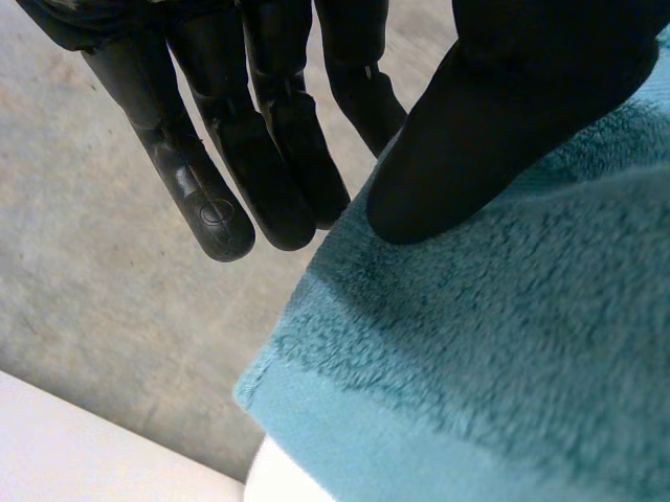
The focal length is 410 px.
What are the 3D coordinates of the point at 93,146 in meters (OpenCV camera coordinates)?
(-0.272, -0.121, 0.457)

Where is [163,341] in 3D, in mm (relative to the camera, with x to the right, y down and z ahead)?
(-205, 104, 488)

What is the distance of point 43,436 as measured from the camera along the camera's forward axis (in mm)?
395

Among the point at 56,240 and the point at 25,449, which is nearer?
the point at 25,449

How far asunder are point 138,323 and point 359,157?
331 millimetres

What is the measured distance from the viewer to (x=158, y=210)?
0.474m

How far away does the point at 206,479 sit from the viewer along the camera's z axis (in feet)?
1.526

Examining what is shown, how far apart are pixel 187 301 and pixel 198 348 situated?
0.194ft

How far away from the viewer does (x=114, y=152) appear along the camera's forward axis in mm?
461

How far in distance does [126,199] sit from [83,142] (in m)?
0.076

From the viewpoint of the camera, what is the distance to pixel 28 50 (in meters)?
0.439

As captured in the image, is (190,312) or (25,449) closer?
(25,449)

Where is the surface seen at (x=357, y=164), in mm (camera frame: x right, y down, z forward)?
(27, -111, 508)

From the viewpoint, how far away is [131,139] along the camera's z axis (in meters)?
0.463

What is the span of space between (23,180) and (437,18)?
521 mm

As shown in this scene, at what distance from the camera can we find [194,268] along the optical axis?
486 mm

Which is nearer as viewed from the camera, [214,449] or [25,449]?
[25,449]

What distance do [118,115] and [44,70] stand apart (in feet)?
0.283

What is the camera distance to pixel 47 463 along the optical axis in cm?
36.9

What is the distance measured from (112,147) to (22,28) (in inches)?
5.87

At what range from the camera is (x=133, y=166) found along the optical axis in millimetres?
466
